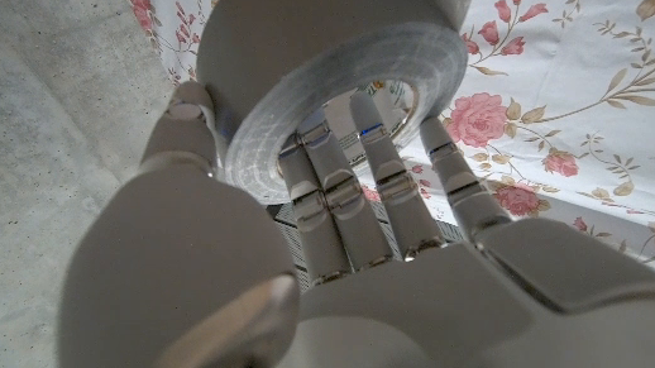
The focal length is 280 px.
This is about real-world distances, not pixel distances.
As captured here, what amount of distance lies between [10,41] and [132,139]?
0.28 meters

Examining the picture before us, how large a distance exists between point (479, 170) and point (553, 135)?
104 millimetres

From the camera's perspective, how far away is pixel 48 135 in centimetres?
63.1

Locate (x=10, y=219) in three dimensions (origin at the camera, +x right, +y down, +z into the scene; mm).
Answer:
(-689, 72, 597)

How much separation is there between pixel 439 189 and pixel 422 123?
41.6cm

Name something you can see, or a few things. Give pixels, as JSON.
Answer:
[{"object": "tape roll", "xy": [335, 82]}]

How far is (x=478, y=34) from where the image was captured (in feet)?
1.18

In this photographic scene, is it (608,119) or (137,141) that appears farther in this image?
(137,141)

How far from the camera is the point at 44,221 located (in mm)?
649

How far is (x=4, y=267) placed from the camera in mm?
600

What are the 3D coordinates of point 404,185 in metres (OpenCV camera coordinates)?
(0.029, 0.001, 0.107)

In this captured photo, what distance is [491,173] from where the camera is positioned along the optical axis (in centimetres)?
45.8

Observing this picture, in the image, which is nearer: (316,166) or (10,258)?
(316,166)

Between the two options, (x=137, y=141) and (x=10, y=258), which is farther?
(x=137, y=141)

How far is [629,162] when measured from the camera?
35.5cm

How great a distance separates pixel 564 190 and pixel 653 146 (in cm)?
10.0

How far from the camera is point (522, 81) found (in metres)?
0.36

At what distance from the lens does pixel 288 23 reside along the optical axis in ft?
0.28
